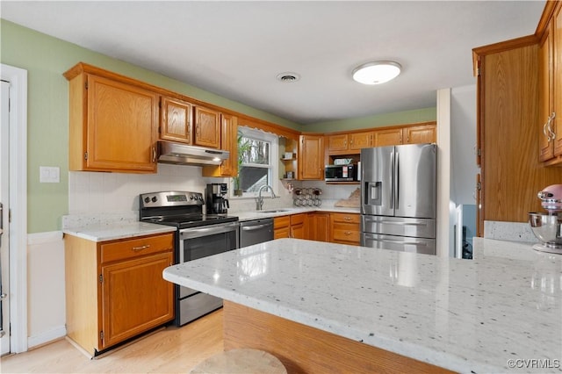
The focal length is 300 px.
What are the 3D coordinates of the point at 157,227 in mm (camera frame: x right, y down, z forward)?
(-1019, 337, 2449)

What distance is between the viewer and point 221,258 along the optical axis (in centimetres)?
117

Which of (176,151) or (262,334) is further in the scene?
(176,151)

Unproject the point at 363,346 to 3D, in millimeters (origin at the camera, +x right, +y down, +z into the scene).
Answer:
(238, 457, 851)

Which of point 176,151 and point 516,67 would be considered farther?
point 176,151

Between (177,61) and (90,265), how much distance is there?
1.86m

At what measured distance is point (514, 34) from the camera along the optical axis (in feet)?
7.32

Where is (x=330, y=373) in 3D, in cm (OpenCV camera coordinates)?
(15, 57, 91)

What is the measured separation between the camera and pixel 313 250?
1349 millimetres

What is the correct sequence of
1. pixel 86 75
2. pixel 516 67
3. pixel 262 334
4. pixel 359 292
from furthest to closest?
1. pixel 86 75
2. pixel 516 67
3. pixel 262 334
4. pixel 359 292

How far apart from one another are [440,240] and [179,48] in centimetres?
342

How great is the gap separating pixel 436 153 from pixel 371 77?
138 cm

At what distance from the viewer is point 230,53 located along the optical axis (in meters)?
2.57

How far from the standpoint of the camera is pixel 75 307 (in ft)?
7.47

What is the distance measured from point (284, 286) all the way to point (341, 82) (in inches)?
112

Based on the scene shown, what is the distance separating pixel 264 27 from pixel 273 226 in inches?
87.8

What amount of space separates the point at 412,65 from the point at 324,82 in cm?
89

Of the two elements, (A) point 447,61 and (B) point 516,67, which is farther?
(A) point 447,61

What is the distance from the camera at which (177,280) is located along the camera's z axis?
946 millimetres

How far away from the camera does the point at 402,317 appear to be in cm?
67

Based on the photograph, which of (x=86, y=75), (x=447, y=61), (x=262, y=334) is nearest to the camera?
(x=262, y=334)

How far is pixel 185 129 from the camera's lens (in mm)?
2955

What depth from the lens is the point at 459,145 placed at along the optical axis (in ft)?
12.0
